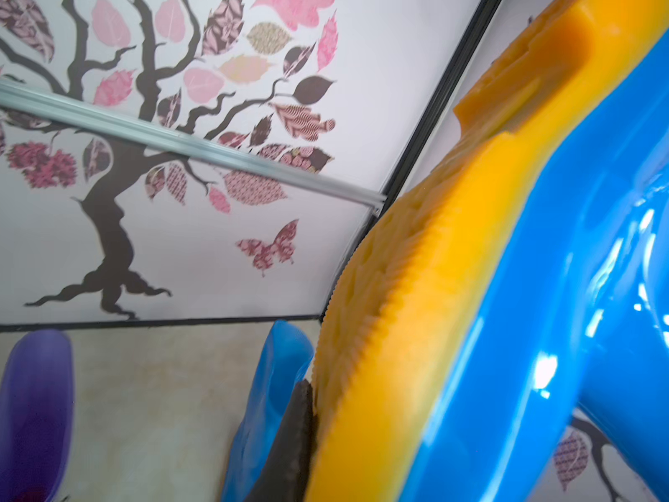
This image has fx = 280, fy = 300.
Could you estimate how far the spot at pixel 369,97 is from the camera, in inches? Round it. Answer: 26 inches.
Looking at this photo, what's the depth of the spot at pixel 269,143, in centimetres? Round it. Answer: 61 centimetres.
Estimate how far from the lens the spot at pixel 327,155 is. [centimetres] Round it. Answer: 70 centimetres.
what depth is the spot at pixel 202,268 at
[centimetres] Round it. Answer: 70 centimetres.
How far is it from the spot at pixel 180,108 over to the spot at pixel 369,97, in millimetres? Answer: 412 millimetres.
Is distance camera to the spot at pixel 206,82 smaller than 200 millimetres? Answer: Nope.
